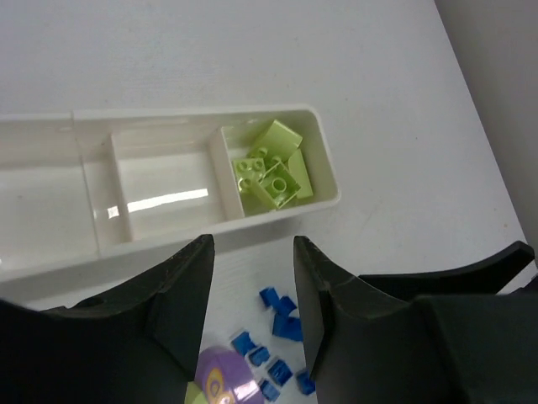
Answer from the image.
As viewed by the camera, the gripper fingers sit, relative to the white tray at pixel 99,184, on the right.
The white tray at pixel 99,184 reaches the yellow-green block at pixel 296,163 after moving, by the camera's directions, 6.4in to the right, 0.9in up and 2.0in forward.
Considering only the image's vertical axis, the way the blue brick at pixel 279,372 lies from the white tray at pixel 99,184 is down.
Direction to move the gripper sideways, away from the blue brick at pixel 279,372: left.
